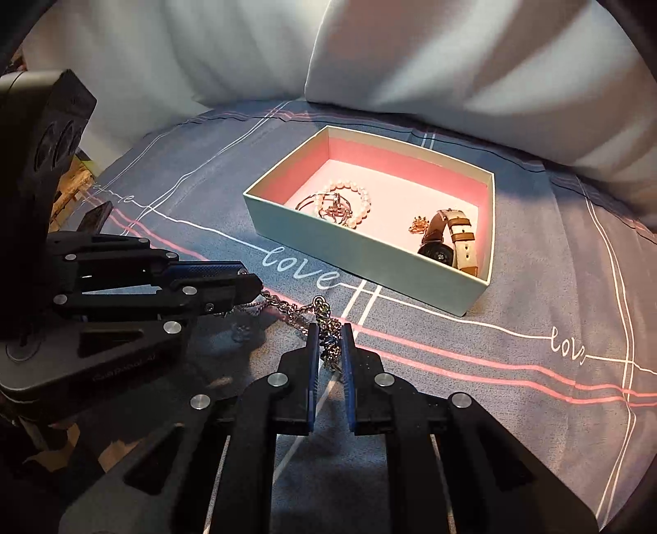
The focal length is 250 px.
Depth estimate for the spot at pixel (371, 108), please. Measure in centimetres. I'd say 35.3 cm.
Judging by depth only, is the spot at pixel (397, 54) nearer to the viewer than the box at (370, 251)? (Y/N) N
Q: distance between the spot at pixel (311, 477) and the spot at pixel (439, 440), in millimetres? Straight line: 95 mm.
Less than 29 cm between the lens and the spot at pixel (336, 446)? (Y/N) Y
